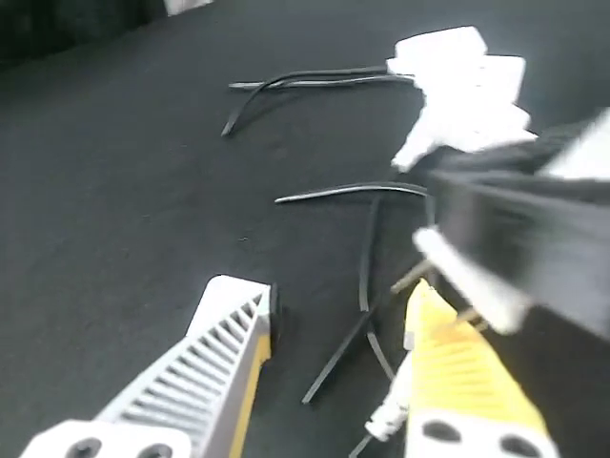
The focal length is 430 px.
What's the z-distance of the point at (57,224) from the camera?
267 millimeters

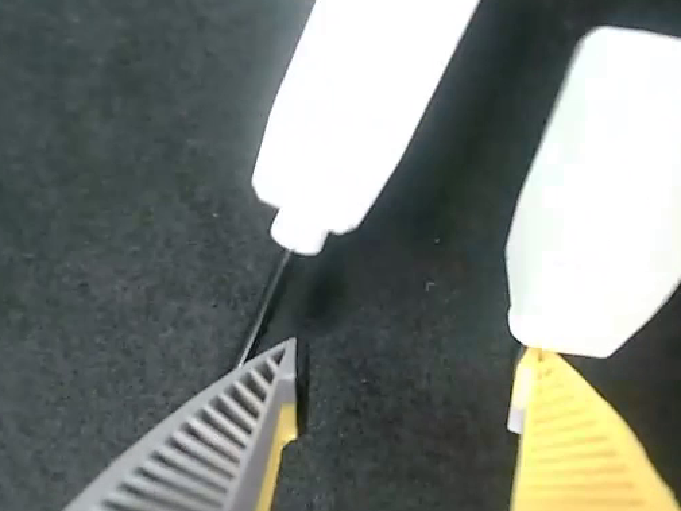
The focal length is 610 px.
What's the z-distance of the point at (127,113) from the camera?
113 millimeters

